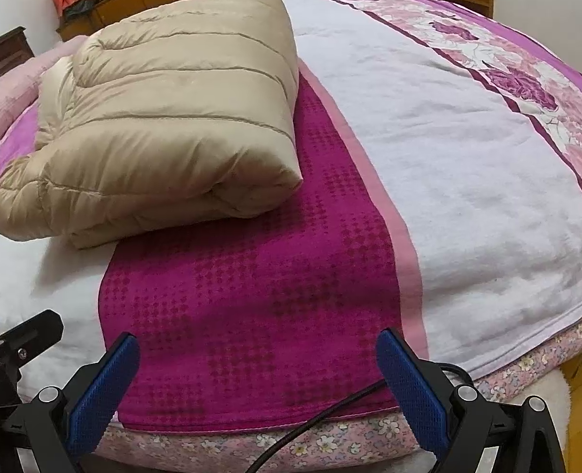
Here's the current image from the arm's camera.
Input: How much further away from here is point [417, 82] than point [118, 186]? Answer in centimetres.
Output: 13.3 cm
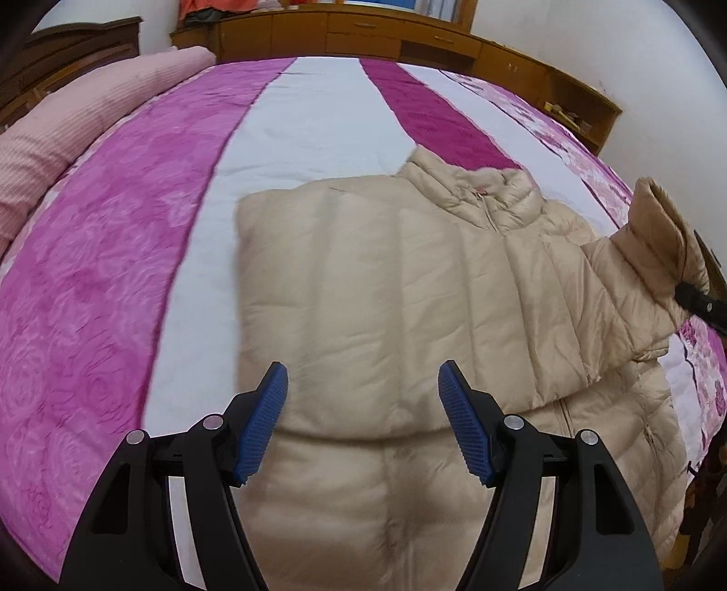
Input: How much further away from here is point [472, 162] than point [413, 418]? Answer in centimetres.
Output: 23.8 cm
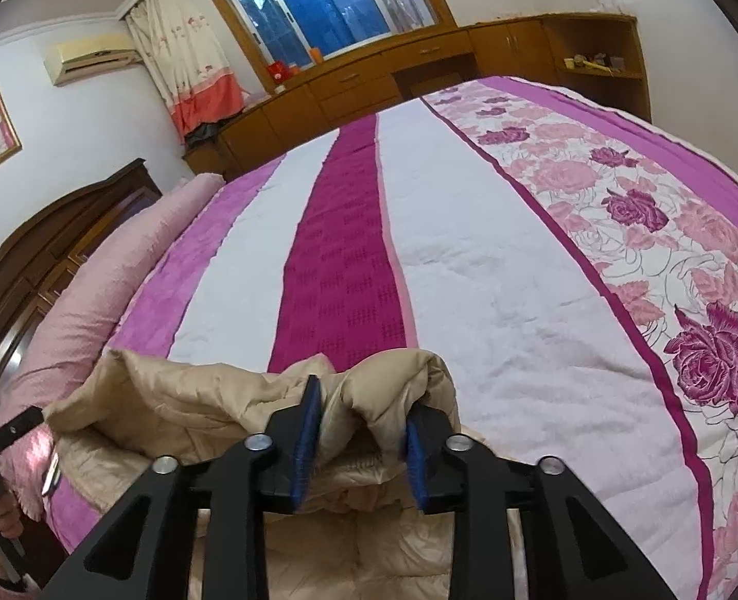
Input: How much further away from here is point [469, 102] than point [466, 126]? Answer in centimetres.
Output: 17.8 cm
